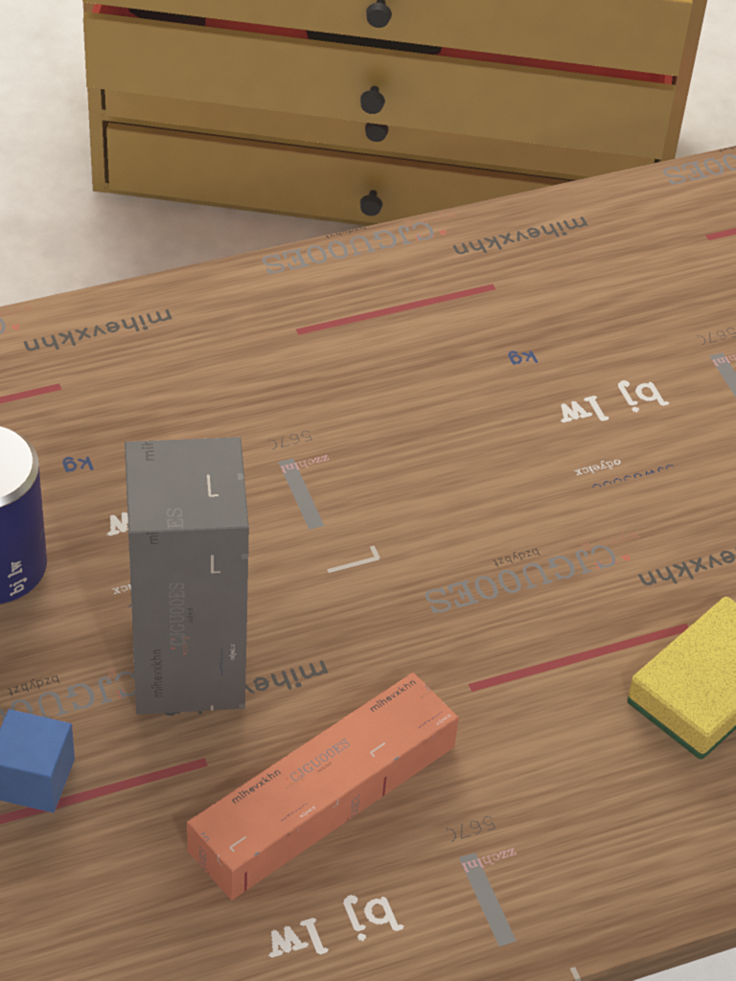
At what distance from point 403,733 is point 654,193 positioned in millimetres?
604

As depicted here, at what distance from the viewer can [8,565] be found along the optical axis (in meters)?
1.518

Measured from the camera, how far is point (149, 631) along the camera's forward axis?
1.430 meters

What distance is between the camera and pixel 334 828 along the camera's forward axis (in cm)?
144.7

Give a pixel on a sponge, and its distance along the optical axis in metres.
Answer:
[693, 683], 1.503 metres

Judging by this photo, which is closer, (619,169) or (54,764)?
(54,764)

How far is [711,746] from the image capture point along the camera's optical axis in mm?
1496

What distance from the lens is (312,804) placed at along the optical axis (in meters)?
1.419

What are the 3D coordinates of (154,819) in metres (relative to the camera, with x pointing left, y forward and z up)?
(0.136, 1.447, -0.210)

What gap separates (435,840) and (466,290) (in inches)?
19.69

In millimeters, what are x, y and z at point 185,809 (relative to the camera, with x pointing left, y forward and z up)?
(117, 1453, -204)

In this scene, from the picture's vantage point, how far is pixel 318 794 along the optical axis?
1423 millimetres

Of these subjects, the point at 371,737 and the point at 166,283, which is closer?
the point at 371,737

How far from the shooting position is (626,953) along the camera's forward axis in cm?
140.3

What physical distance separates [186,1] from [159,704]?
1157 millimetres

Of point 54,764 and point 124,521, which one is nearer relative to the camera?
point 54,764

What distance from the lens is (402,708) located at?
146.9 centimetres

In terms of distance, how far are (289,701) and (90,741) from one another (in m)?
0.134
